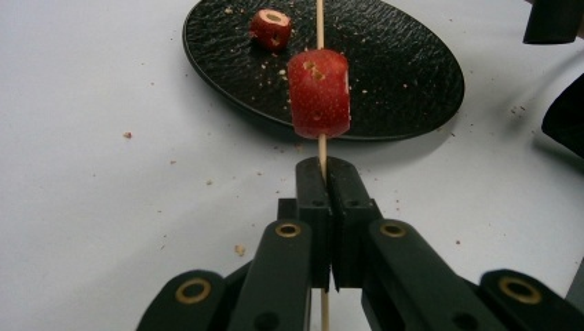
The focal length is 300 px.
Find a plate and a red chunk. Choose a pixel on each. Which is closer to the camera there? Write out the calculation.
Plate: pixel (407, 79), depth: about 22.8 cm
Red chunk: pixel (317, 66), depth: about 8.3 cm
Depths: 8.3 < 22.8
Closer to the camera: red chunk
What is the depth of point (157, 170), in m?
0.16
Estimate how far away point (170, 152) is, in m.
0.17
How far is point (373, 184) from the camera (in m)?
0.17
